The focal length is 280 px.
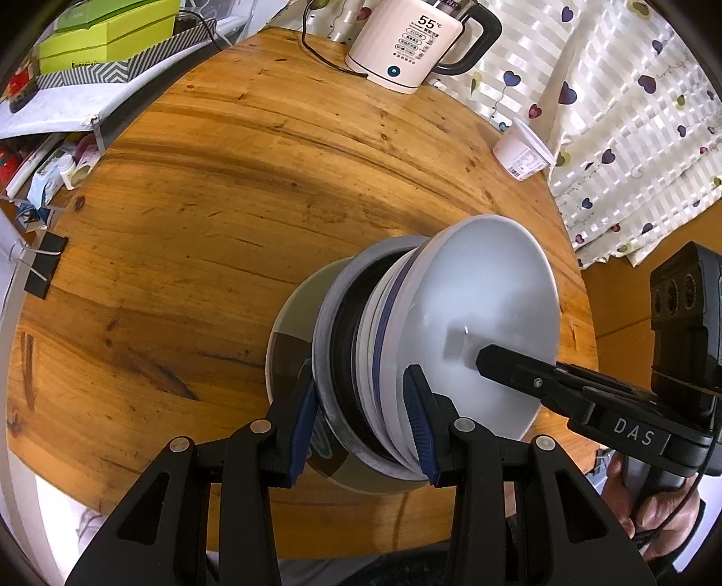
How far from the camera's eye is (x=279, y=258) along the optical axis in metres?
0.19

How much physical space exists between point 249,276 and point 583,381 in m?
0.20

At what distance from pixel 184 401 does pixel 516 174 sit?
22.89 inches

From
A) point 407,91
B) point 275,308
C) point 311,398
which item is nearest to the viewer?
point 311,398

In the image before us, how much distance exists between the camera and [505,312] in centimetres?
14.1

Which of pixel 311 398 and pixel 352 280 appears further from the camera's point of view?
pixel 352 280

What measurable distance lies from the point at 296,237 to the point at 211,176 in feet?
0.30

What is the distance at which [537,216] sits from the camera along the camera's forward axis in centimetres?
42.7

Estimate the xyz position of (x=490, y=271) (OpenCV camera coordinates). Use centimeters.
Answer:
(6.8, -1.6, 13.1)

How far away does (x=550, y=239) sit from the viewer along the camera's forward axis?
1.374 ft

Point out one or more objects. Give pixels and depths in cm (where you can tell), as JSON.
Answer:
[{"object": "large white bowl", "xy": [491, 297], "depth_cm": 14.0}, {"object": "white kettle", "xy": [406, 40]}, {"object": "black binder clip", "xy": [45, 266]}, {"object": "heart-patterned curtain", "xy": [632, 126]}, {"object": "round wooden bench", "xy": [216, 189], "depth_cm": 18.3}, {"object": "white tub", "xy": [523, 153], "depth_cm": 38.0}]

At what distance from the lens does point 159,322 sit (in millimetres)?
139

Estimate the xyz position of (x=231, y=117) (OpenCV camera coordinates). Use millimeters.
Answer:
(-128, -185, 210)

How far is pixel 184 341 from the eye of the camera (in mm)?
143

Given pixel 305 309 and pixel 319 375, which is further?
pixel 305 309

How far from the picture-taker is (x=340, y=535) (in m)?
0.14

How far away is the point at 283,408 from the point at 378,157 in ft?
0.89

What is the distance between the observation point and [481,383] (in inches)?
5.99
